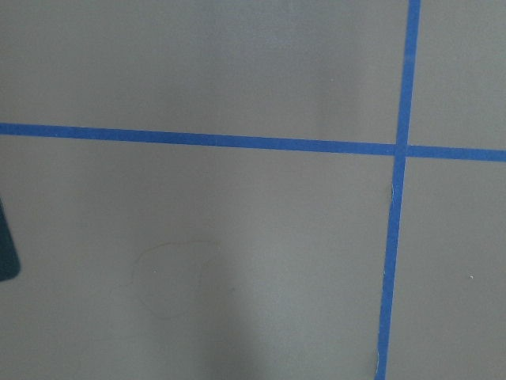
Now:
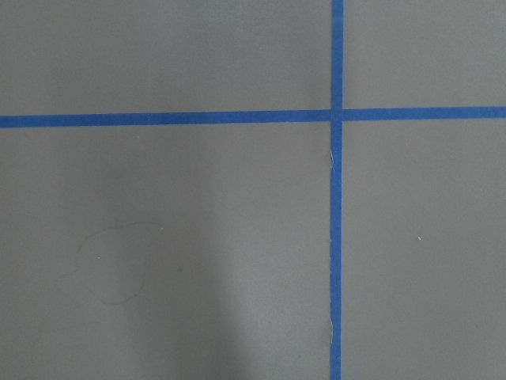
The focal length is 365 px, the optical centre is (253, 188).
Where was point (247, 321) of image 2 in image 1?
[294, 345]
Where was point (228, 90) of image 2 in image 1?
[296, 118]
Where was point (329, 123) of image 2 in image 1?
[393, 157]
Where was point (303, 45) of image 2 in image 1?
[374, 80]
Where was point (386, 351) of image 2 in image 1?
out of view
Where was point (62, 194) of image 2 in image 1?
[125, 207]
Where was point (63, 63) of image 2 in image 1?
[138, 80]
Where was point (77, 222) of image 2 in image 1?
[137, 236]
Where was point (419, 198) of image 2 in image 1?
[475, 237]
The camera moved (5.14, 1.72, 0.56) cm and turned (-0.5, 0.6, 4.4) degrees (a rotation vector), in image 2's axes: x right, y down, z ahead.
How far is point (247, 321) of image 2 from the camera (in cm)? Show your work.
In image 1: (294, 345)
Lens distortion: small
Without the rotation = (294, 345) rotated by (0.5, -0.6, -4.4) degrees = (302, 338)
Parallax in x = 302 - 247 = 55 px
Pixels from centre = 302 - 253 = 49 px
Depth = (focal length * move right - pixels from centre * move ahead) / parallax = (365 * 5.14 - 49 * 0.56) / 55 = (1876.1 - 27.44) / 55 = 1848.66 / 55 = 33.6 cm
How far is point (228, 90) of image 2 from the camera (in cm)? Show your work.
In image 1: (296, 118)
Lens distortion: small
Without the rotation = (296, 118) rotated by (0.5, -0.6, -4.4) degrees = (287, 112)
Parallax in x = 287 - 228 = 59 px
Pixels from centre = 287 - 253 = 34 px
Depth = (focal length * move right - pixels from centre * move ahead) / parallax = (365 * 5.14 - 34 * 0.56) / 59 = (1876.1 - 19.04) / 59 = 1857.06 / 59 = 31.5 cm
